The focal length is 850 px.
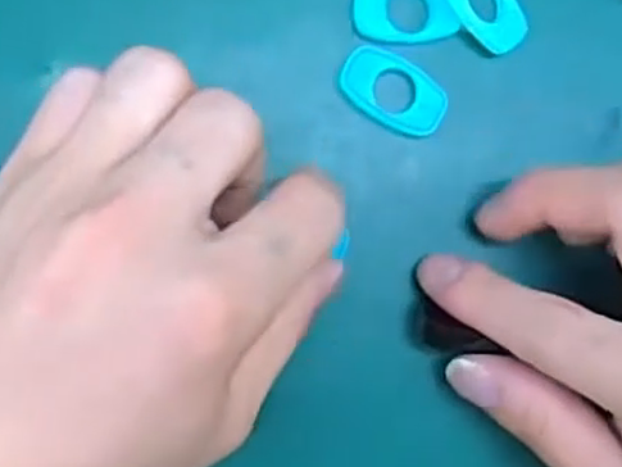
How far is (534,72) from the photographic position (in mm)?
260

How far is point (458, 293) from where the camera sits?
0.786ft

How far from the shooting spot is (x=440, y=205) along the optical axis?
0.259 m

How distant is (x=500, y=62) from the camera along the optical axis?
0.257m

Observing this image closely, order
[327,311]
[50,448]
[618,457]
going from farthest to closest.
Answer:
[327,311] → [618,457] → [50,448]

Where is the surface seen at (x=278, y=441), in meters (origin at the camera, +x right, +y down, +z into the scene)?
(-0.010, 0.063, 0.257)

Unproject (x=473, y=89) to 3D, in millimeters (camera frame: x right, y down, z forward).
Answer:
(50, -44, 258)

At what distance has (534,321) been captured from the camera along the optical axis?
0.733 ft

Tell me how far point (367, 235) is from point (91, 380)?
11.0 cm

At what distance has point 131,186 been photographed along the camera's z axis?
0.179m

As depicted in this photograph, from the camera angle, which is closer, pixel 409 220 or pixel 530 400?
pixel 530 400

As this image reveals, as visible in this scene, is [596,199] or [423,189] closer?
[596,199]

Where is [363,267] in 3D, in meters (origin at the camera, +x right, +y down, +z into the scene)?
(0.016, 0.010, 0.257)

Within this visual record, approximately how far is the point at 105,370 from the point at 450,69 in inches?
5.61

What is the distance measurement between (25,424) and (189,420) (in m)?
0.034

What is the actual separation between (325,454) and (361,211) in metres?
0.074

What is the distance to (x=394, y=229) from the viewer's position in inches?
10.15

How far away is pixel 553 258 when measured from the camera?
25.6 centimetres

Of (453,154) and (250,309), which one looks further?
(453,154)

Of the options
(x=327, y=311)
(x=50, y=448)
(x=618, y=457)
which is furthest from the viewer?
(x=327, y=311)

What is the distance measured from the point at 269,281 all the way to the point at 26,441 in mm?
59

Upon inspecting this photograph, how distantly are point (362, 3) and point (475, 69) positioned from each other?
1.56 inches

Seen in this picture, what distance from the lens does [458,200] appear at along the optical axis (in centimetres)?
26.0
